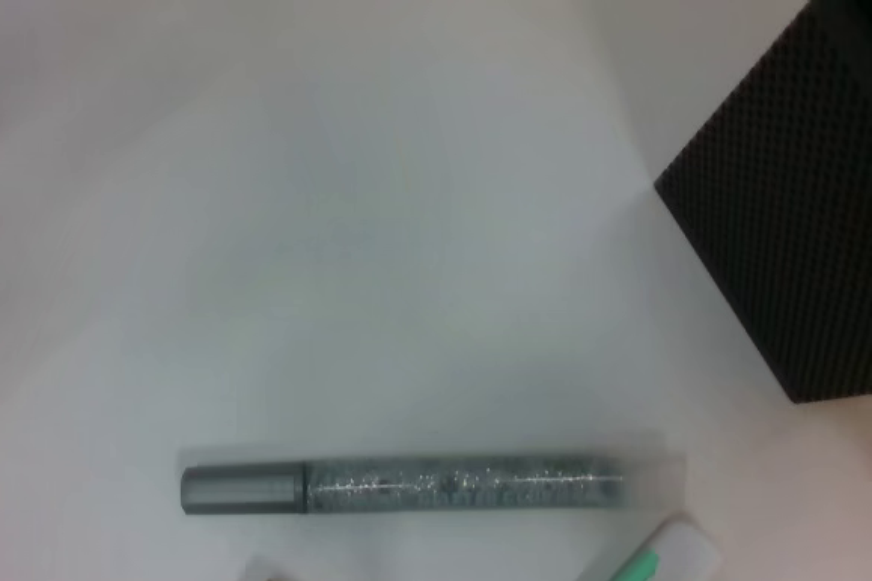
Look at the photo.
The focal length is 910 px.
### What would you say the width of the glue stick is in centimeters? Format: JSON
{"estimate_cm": 1.4}

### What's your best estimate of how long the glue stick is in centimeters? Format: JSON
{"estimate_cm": 13.2}

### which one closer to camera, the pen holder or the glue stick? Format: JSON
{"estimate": "pen holder"}

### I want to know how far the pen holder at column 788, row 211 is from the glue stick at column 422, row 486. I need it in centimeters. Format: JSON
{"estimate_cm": 10.8}

